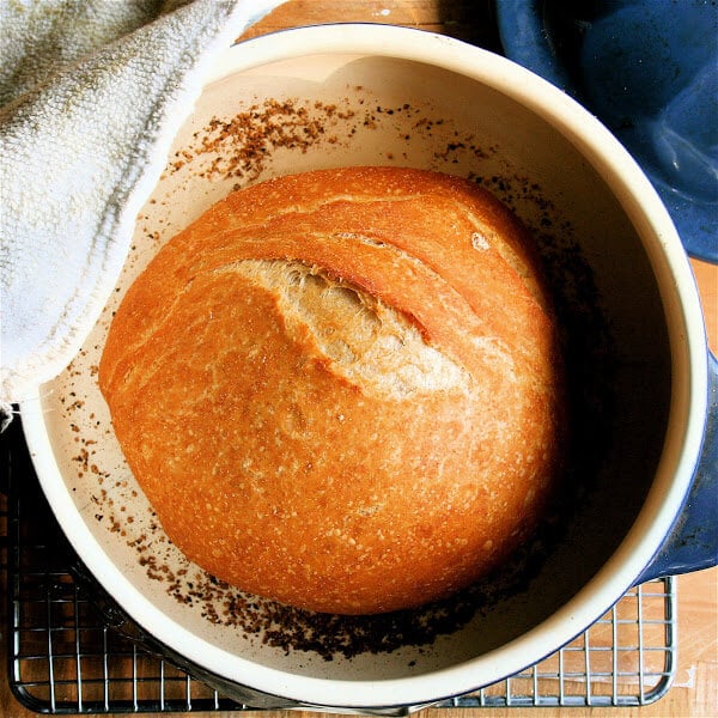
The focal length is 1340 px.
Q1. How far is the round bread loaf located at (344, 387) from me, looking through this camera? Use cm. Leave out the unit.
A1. 51.6

